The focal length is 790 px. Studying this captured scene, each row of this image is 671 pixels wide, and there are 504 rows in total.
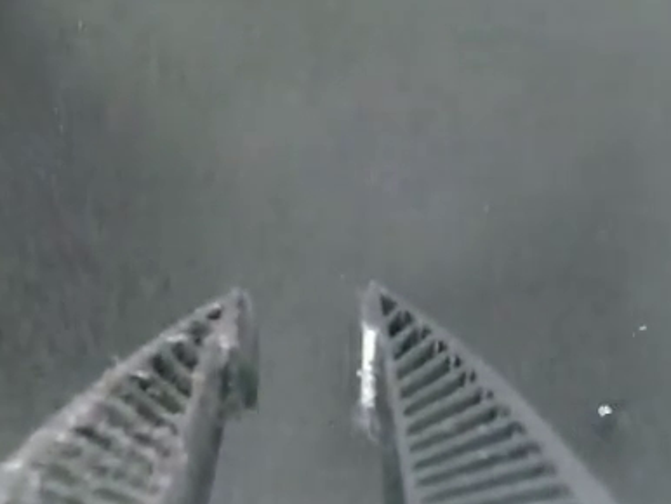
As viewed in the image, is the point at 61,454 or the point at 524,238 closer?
the point at 61,454

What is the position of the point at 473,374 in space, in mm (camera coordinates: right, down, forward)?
(19, 17, 112)

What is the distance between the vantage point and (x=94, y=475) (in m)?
0.092

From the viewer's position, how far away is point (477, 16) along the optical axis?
0.826 ft

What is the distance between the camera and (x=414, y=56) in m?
0.242

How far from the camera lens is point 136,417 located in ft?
0.333

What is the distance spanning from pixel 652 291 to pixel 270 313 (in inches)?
4.78

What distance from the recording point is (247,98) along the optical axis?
0.734 feet

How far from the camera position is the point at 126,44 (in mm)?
216

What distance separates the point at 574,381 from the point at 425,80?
10.0 cm

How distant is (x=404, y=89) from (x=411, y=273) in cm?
5.7

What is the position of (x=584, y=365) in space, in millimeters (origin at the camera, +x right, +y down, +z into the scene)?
(73, 33, 238)

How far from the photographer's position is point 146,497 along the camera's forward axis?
0.090m

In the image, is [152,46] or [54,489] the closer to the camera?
[54,489]

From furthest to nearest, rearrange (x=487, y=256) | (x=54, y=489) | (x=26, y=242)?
(x=487, y=256), (x=26, y=242), (x=54, y=489)

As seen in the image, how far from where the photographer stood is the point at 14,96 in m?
0.205

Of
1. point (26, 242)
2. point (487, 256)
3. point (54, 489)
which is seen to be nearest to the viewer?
point (54, 489)

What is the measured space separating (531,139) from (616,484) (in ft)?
0.342

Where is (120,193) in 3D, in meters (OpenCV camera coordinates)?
(-0.057, -0.015, 0.208)

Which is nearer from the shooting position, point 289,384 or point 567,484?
point 567,484

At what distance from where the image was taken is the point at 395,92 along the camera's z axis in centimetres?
23.8

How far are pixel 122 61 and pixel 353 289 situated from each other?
0.090 meters
